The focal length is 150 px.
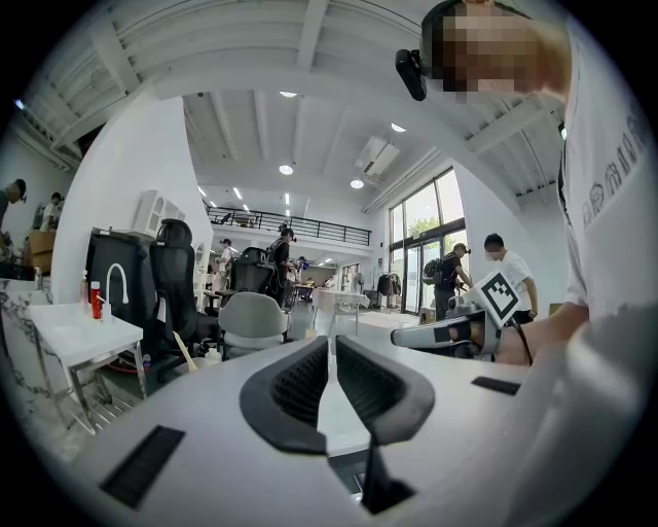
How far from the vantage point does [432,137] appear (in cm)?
110.7

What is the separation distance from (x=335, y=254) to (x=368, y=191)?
10.180ft

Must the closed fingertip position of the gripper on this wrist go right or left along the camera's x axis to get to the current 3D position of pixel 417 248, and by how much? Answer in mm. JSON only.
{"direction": "right", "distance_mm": 2897}

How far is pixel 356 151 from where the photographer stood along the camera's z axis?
462.3cm

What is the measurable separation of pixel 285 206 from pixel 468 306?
6.670 m

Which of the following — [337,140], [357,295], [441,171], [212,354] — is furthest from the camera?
[337,140]

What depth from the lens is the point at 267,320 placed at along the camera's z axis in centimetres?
81.9

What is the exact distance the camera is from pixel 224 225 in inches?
198.49

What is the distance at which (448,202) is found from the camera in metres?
3.480

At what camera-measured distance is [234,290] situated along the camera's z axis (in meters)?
1.208

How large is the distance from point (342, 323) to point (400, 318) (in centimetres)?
185.8

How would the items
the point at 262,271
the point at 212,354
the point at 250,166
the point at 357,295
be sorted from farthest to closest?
the point at 250,166 → the point at 357,295 → the point at 262,271 → the point at 212,354

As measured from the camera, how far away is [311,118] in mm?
3680

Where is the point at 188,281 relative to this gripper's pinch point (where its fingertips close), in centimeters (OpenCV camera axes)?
(-84.4, 6.2, 63.2)

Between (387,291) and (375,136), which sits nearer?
(375,136)

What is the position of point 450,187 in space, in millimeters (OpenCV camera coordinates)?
(3382, -2060, 3386)

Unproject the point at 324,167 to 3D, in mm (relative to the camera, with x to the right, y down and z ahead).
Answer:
(-150, -3681, 5454)

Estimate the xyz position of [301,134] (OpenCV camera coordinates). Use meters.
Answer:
(-0.864, -4.183, 4.186)

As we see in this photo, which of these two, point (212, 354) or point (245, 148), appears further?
point (245, 148)

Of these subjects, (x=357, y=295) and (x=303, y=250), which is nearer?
(x=357, y=295)

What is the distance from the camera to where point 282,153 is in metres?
5.045

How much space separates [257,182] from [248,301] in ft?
20.117

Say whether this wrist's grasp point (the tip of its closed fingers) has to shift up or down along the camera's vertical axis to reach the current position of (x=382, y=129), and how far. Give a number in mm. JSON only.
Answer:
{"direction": "up", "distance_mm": 3924}

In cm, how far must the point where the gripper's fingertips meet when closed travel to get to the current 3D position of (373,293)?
568.0

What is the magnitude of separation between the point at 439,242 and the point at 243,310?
187.73 inches

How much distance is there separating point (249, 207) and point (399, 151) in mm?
5850

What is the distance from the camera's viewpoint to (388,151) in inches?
154.78
